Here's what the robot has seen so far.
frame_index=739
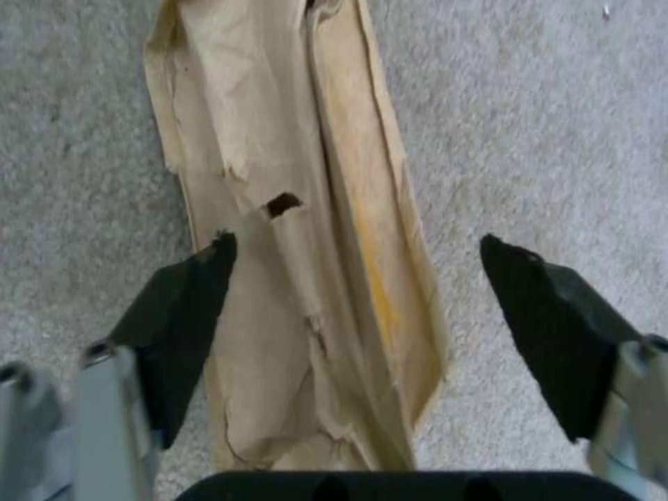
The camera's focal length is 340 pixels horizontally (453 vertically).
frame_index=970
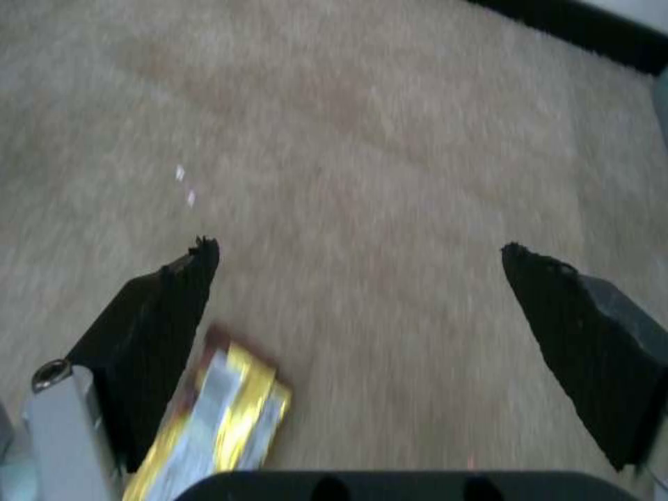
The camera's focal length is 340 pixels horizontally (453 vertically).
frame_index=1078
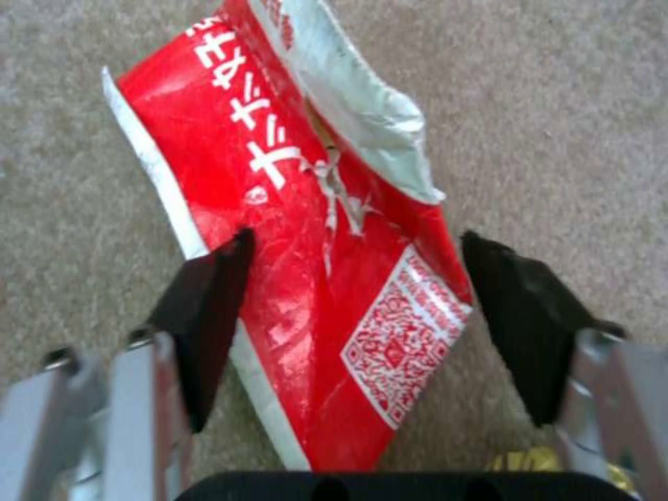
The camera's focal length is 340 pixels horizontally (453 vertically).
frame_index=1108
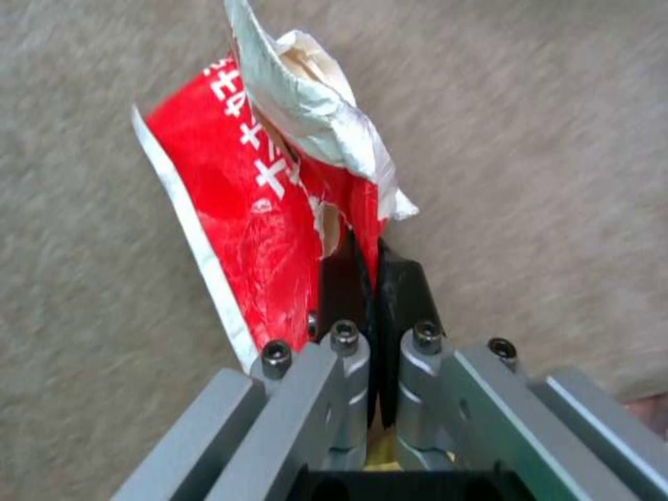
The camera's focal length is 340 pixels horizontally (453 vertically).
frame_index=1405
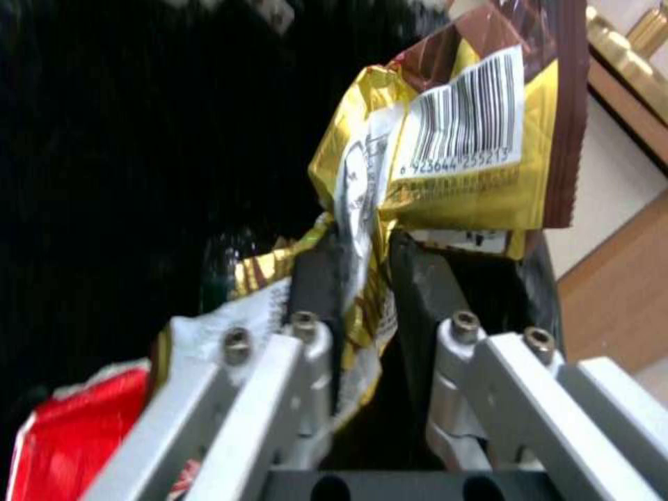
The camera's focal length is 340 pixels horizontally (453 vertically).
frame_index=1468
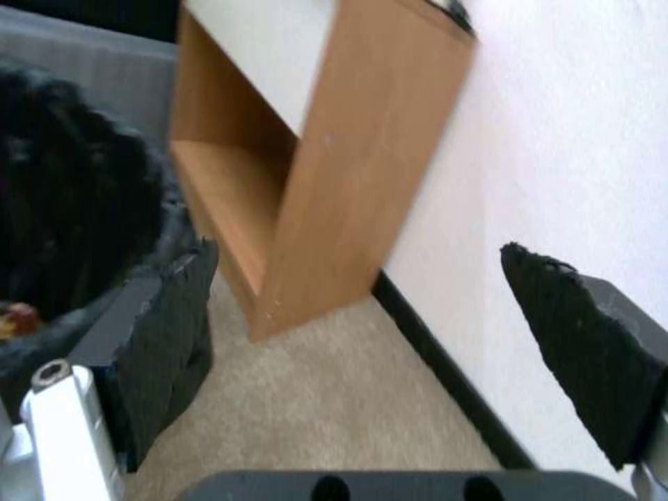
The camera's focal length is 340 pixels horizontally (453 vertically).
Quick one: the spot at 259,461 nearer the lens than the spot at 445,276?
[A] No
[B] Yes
B
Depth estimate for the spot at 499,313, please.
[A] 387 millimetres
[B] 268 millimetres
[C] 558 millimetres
C
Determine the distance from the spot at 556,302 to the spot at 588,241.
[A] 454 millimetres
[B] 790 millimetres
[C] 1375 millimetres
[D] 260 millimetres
A
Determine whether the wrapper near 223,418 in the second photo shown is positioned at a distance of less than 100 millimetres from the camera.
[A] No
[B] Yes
A
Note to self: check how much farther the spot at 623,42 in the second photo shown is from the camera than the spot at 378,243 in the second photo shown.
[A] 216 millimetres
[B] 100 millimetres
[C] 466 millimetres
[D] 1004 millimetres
A
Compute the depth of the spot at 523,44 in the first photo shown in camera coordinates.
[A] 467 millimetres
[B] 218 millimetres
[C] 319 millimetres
B
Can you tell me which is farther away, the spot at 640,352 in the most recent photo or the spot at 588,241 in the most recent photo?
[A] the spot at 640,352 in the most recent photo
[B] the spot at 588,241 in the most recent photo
B
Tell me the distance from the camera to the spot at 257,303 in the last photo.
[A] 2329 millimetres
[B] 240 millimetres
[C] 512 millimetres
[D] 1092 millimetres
C
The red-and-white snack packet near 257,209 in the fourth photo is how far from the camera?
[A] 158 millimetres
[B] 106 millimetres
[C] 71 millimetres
A
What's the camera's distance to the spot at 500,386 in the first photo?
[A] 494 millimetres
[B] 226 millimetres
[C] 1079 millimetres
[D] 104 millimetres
B
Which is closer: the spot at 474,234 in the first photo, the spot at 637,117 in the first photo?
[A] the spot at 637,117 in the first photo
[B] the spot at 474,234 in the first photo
B
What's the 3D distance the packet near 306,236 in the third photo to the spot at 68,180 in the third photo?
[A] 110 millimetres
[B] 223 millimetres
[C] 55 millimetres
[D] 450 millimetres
A
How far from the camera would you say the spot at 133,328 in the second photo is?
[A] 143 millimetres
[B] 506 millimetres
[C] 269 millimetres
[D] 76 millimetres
D
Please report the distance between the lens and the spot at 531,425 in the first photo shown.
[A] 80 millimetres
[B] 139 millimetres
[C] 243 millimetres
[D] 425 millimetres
C
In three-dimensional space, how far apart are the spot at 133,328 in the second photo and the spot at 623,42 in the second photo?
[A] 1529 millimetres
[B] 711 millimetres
B
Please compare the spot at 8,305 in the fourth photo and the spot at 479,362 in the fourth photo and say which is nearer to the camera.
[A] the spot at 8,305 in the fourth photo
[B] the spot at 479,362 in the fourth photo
B
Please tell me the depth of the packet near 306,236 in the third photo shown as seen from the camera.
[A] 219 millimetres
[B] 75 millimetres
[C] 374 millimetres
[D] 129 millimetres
D
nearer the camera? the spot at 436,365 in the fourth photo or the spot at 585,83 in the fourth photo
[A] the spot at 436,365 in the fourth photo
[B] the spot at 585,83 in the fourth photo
A
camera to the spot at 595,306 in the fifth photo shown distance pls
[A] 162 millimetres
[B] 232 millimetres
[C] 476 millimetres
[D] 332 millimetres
D
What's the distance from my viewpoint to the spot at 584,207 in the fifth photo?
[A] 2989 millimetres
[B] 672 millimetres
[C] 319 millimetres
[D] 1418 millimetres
C
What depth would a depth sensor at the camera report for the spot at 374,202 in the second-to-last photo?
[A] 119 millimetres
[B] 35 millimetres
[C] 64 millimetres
A
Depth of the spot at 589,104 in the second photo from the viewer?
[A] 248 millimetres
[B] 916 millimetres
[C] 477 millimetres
C
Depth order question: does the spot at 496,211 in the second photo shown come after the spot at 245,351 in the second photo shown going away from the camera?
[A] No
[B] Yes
B
